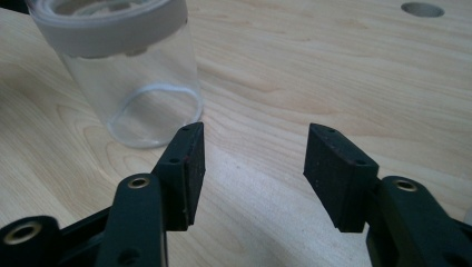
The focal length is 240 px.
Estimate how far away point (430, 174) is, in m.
0.154
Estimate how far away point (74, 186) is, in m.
0.157
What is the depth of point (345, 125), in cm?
18.4
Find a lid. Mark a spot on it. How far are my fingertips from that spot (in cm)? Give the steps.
Where the fingertips would meet: at (254, 147), depth ≈ 11.2 cm
Lid: at (89, 28), depth ≈ 10.8 cm
Ahead = object depth - fingertip depth = 10.8 - 11.2 = -0.4 cm
Right of the fingertips ≈ -7.4 cm
Down from the fingertips ≈ -5.4 cm
Distance = √(ahead² + right² + down²) = √((-0.4)² + (-7.4)² + (-5.4)²) = 9.2 cm
